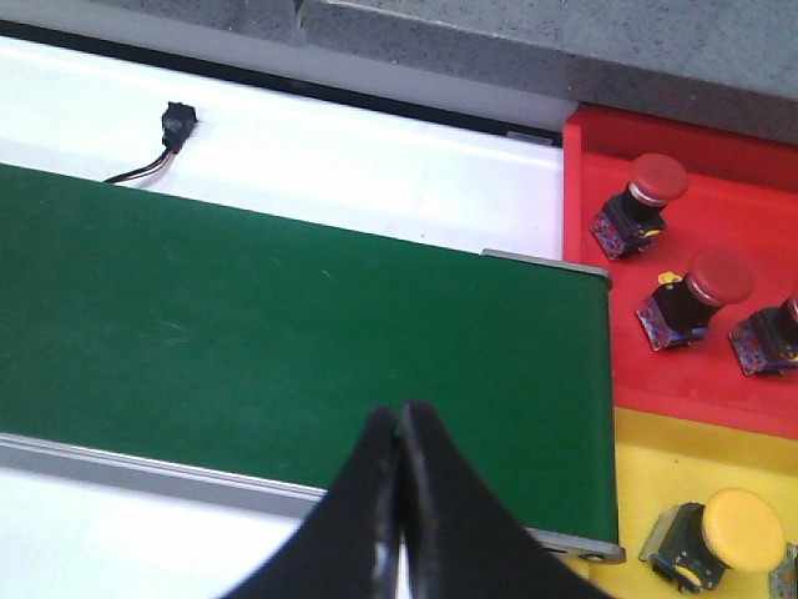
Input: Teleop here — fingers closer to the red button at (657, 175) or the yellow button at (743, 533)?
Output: the yellow button
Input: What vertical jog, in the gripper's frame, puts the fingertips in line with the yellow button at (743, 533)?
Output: down: 0.134 m
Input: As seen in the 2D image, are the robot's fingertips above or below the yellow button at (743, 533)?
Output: above
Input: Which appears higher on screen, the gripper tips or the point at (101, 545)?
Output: the gripper tips
